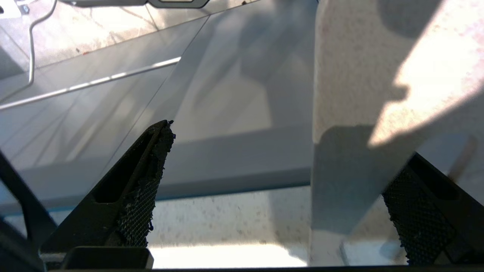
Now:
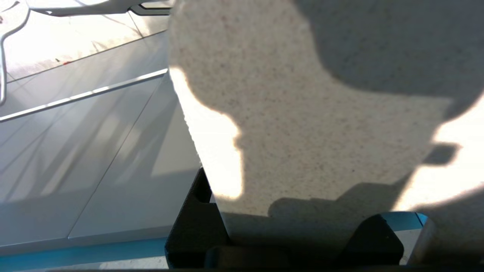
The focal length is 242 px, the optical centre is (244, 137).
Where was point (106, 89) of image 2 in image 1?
[123, 75]
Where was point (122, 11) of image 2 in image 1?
[140, 3]
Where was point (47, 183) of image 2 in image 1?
[70, 152]
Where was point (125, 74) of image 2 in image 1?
[140, 62]
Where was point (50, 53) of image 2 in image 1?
[72, 43]
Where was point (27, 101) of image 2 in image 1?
[47, 87]
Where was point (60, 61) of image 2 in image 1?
[80, 51]
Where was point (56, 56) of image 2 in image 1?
[76, 46]
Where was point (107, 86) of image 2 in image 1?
[124, 72]
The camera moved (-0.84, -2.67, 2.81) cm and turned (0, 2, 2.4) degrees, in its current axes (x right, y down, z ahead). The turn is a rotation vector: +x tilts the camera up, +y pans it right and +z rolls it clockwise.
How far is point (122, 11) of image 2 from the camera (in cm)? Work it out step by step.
Match in image 1: (140, 3)
Lens distortion: small
With the camera's turn undone = (140, 3) rotated by (0, -2, -2.4) degrees = (124, 6)
Parallax in y = 6 − 11 = -5 px, too small to triangulate
Depth ≈ 52.6 cm
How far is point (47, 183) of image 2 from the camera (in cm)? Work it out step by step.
Match in image 1: (70, 152)
Lens distortion: small
With the camera's turn undone = (70, 152) rotated by (0, -2, -2.4) degrees = (58, 160)
Parallax in y = 160 − 183 = -23 px
Pixels from centre = 160 − 137 = 23 px
Depth = (focal length × move down − pixels from centre × move ahead) / parallax = (242 × (-2.67) − 23 × 2.81) / (-23) = (-646.14 − 64.63) / (-23) = -710.77 / (-23) = 30.9 cm
